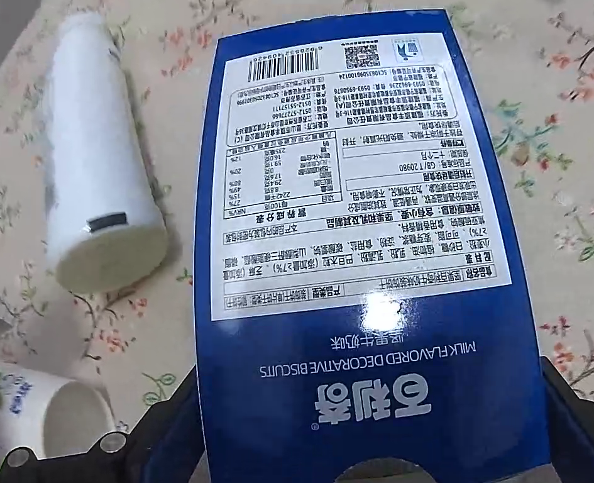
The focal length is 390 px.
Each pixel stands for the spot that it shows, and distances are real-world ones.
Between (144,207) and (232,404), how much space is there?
0.083m

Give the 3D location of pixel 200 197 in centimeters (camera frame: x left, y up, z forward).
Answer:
(2.8, 1.2, 10.7)

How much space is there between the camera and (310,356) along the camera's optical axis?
8.7cm

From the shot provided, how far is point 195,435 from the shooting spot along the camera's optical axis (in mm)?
91

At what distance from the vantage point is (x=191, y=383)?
9.8cm

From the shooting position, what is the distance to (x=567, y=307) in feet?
0.368

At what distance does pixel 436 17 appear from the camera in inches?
4.44

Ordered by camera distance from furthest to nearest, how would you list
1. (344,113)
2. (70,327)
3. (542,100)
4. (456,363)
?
(70,327) > (542,100) > (344,113) > (456,363)

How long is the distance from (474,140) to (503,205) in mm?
20

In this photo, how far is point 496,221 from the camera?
88 millimetres

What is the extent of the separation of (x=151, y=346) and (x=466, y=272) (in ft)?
0.420

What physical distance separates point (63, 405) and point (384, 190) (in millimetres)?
146

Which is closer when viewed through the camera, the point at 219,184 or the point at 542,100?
the point at 219,184

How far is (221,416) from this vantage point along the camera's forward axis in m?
0.088

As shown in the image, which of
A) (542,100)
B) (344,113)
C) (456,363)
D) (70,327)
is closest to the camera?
(456,363)

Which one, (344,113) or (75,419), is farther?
(75,419)

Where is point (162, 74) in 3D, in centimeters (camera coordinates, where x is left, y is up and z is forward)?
(7.4, 8.7, 18.4)

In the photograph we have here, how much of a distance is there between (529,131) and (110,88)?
186 mm

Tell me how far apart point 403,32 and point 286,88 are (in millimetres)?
44

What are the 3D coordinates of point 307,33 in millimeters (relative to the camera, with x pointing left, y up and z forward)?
(-1, 71, 120)

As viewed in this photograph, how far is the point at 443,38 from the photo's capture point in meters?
0.109

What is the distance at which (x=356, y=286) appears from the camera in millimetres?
90

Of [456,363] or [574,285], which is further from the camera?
[574,285]
